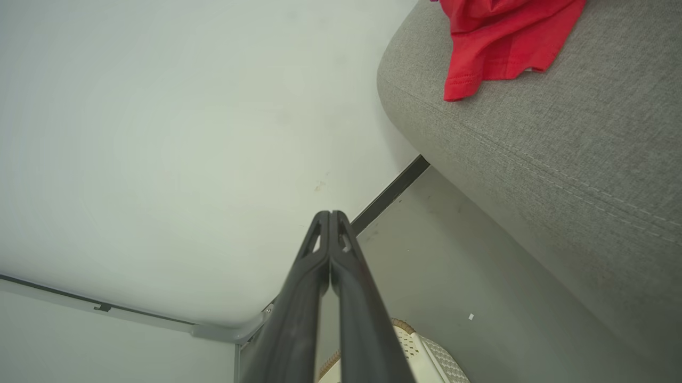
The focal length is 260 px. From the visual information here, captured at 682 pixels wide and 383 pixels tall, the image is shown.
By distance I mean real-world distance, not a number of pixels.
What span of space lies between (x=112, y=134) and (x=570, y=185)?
27.22 inches

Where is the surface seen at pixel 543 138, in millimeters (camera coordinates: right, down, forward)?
(146, -55, 183)

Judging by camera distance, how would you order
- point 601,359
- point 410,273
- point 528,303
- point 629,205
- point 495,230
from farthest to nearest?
point 410,273, point 495,230, point 528,303, point 601,359, point 629,205

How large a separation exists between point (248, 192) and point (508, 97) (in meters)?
0.55

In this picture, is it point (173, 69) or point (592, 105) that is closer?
point (592, 105)

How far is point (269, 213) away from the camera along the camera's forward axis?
0.67 meters

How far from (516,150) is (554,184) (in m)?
0.04

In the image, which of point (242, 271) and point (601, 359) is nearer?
point (601, 359)

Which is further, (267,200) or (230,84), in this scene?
(267,200)

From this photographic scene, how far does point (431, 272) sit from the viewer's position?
0.58m

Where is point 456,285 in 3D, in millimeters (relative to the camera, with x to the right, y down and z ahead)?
(232, 145, 523)

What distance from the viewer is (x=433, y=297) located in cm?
55.0

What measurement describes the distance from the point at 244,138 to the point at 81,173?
0.35m

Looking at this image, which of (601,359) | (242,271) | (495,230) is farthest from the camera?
(242,271)

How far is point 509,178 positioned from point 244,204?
0.57 meters

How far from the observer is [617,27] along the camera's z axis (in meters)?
0.15

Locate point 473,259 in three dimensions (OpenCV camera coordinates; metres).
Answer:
(0.266, 0.092, 0.518)

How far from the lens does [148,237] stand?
2.134 feet

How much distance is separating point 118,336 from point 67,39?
708mm

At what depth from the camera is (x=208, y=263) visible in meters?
0.74

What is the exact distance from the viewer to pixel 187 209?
0.62 m

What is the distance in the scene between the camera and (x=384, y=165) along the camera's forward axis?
64.7cm

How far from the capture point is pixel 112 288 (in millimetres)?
729
